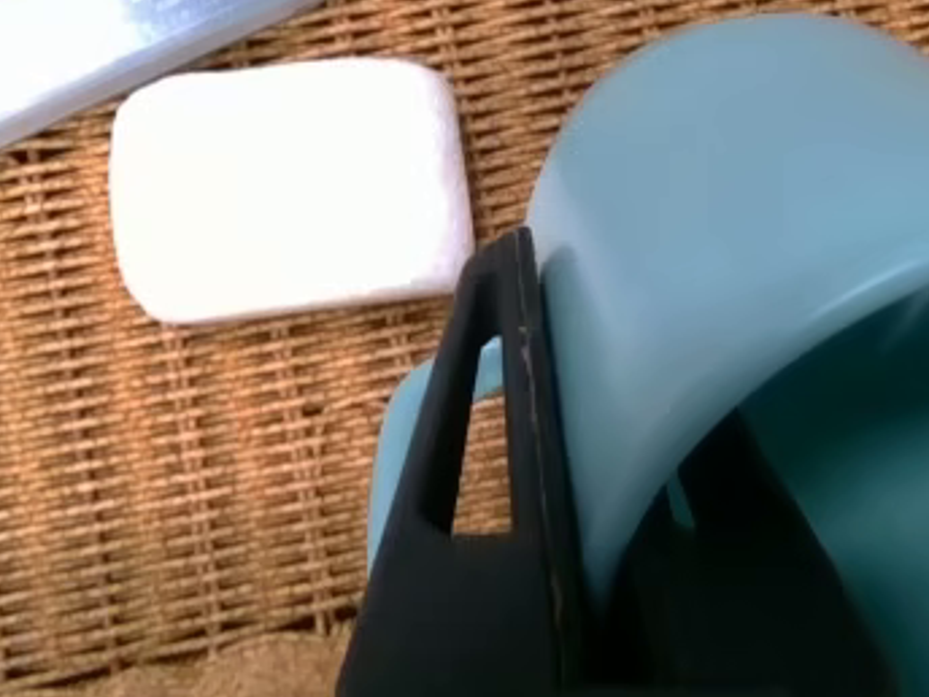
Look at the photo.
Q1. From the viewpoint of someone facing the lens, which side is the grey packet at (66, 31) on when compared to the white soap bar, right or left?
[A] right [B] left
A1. [A] right

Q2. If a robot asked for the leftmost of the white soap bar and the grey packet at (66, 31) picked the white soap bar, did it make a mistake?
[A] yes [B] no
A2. [A] yes

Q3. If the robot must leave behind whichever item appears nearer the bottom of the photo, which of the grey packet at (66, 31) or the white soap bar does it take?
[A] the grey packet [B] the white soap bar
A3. [A] the grey packet

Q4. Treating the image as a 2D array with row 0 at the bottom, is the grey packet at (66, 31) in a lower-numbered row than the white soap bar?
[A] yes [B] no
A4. [B] no

